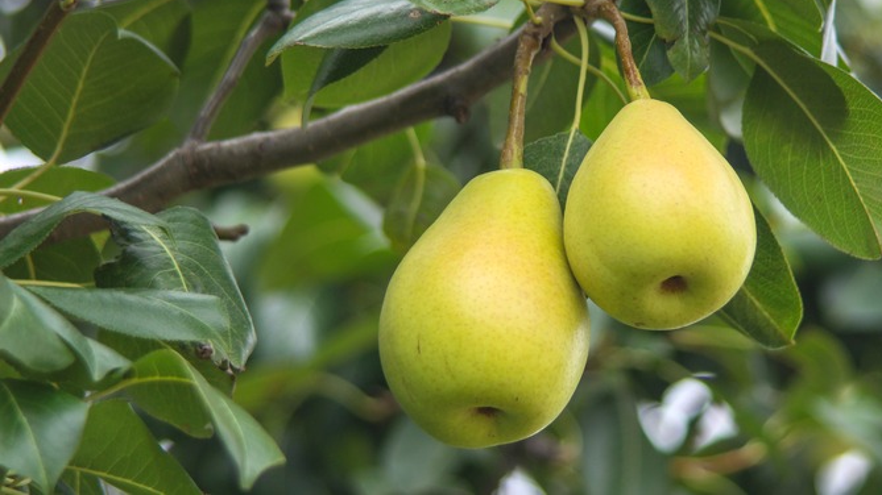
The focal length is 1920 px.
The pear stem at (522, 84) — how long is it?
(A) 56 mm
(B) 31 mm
A
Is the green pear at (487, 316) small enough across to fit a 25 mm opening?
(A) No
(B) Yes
A
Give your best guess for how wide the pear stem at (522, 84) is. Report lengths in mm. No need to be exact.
6 mm
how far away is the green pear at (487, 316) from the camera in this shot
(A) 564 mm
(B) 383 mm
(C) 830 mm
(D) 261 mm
A
